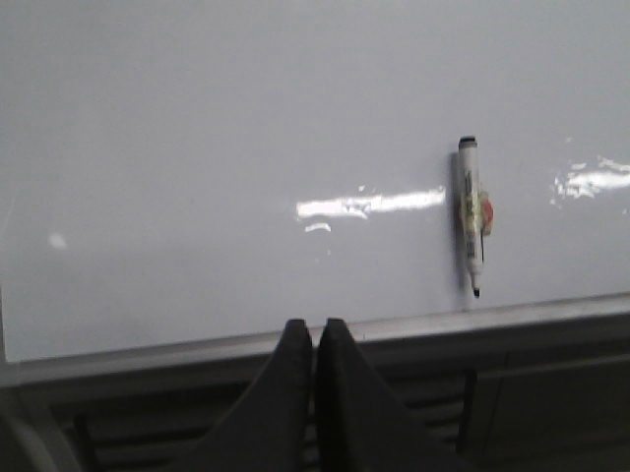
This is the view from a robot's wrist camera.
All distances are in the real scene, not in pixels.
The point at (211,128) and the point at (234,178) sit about 4.6 centimetres from each other.
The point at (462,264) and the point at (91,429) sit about 37.9 centimetres from each other.
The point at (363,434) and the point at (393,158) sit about 36.3 centimetres from each other.
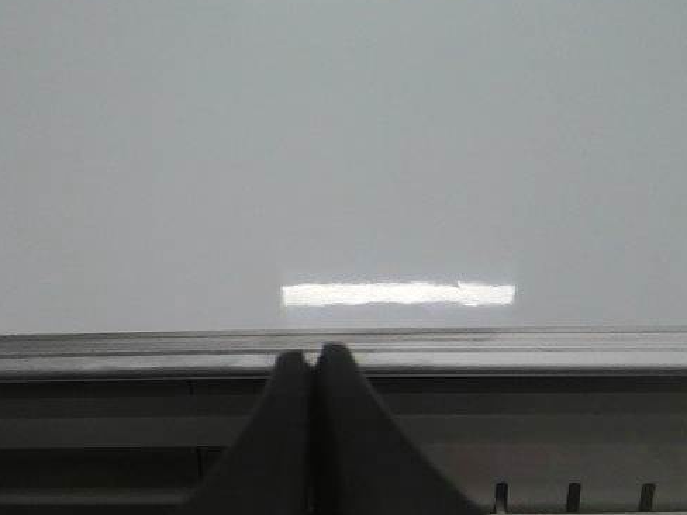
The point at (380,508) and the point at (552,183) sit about 26.8 centimetres from each other.
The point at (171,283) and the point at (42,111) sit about 10.7 centimetres from each other.
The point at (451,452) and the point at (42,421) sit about 21.9 centimetres from each other.
